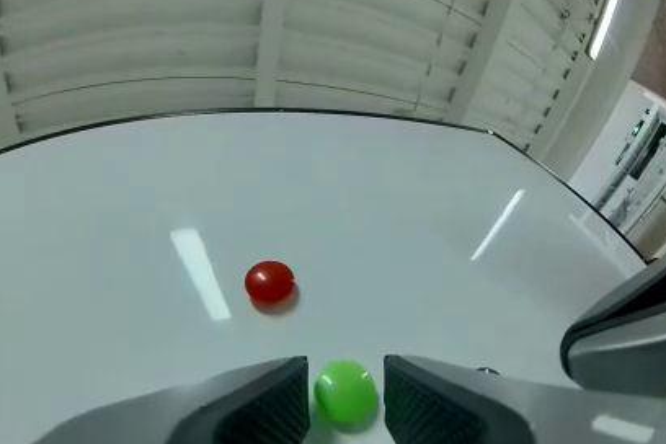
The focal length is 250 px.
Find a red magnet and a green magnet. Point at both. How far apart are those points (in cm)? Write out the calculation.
Red magnet: at (270, 279), depth ≈ 13.0 cm
Green magnet: at (346, 394), depth ≈ 9.7 cm
Offset across the image ≈ 6.1 cm
Depth offset = 13.0 − 9.7 = 3.3 cm
Distance = √(offset across the image² + depth offset²) = √(6.1² + 3.3²) = 6.9 cm
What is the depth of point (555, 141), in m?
2.424
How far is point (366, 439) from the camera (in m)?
0.094
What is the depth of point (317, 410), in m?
0.101
